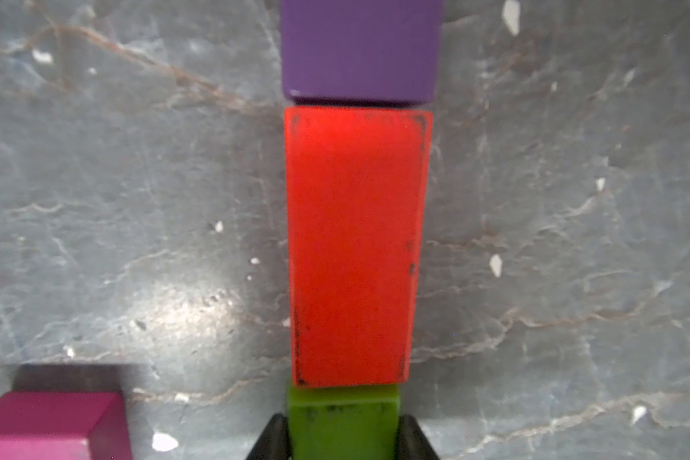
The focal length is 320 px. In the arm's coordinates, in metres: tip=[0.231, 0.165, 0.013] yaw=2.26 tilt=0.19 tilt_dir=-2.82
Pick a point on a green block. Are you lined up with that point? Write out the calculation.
Green block: at (343, 422)
Where the gripper would land: (349, 428)
Offset right in the picture: about -0.002 m
Offset up in the picture: about 0.011 m
Picture right, in the arm's axes = (cos(yaw), sin(yaw)) = (cos(2.26), sin(2.26)) = (-0.636, 0.772)
Picture up, in the arm's axes = (-sin(yaw), cos(yaw)) = (-0.772, -0.636)
Move = offset right * picture right + offset up * picture up = -0.002 * (-0.636, 0.772) + 0.011 * (-0.772, -0.636) = (-0.007, -0.009) m
Target = tip + move = (0.231, 0.165) + (-0.007, -0.009) = (0.224, 0.156) m
Length of the move = sqrt((-0.007)^2 + (-0.009)^2) = 0.011 m
Lined up (within 0.02 m)? 0.011 < 0.02, so yes
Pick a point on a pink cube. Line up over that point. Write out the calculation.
Pink cube: at (42, 449)
Where the gripper would land: (349, 428)
Offset right in the picture: about -0.076 m
Offset up in the picture: about 0.008 m (as if seen from straight overhead; perspective puts the point's pixel below the landing spot)
Picture right, in the arm's axes = (cos(yaw), sin(yaw)) = (cos(2.26), sin(2.26)) = (-0.636, 0.772)
Picture up, in the arm's axes = (-sin(yaw), cos(yaw)) = (-0.772, -0.636)
Move = offset right * picture right + offset up * picture up = -0.076 * (-0.636, 0.772) + 0.008 * (-0.772, -0.636) = (0.042, -0.064) m
Target = tip + move = (0.231, 0.165) + (0.042, -0.064) = (0.273, 0.101) m
Length of the move = sqrt(0.042^2 + (-0.064)^2) = 0.077 m
Already lined up (within 0.02 m)? 0.077 >= 0.02, so no
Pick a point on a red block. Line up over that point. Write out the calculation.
Red block: at (359, 153)
Where the gripper would land: (349, 428)
Offset right in the picture: about 0.001 m
Offset up in the picture: about 0.073 m
Picture right, in the arm's axes = (cos(yaw), sin(yaw)) = (cos(2.26), sin(2.26)) = (-0.636, 0.772)
Picture up, in the arm's axes = (-sin(yaw), cos(yaw)) = (-0.772, -0.636)
Move = offset right * picture right + offset up * picture up = 0.001 * (-0.636, 0.772) + 0.073 * (-0.772, -0.636) = (-0.057, -0.046) m
Target = tip + move = (0.231, 0.165) + (-0.057, -0.046) = (0.174, 0.119) m
Length of the move = sqrt((-0.057)^2 + (-0.046)^2) = 0.073 m
Already lined up (within 0.02 m)? 0.073 >= 0.02, so no
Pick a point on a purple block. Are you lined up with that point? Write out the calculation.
Purple block: at (362, 7)
Where the gripper would land: (349, 428)
Offset right in the picture: about 0.001 m
Offset up in the picture: about 0.097 m
Picture right, in the arm's axes = (cos(yaw), sin(yaw)) = (cos(2.26), sin(2.26)) = (-0.636, 0.772)
Picture up, in the arm's axes = (-sin(yaw), cos(yaw)) = (-0.772, -0.636)
Move = offset right * picture right + offset up * picture up = 0.001 * (-0.636, 0.772) + 0.097 * (-0.772, -0.636) = (-0.076, -0.061) m
Target = tip + move = (0.231, 0.165) + (-0.076, -0.061) = (0.155, 0.104) m
Length of the move = sqrt((-0.076)^2 + (-0.061)^2) = 0.097 m
Lined up (within 0.02 m)? 0.097 >= 0.02, so no
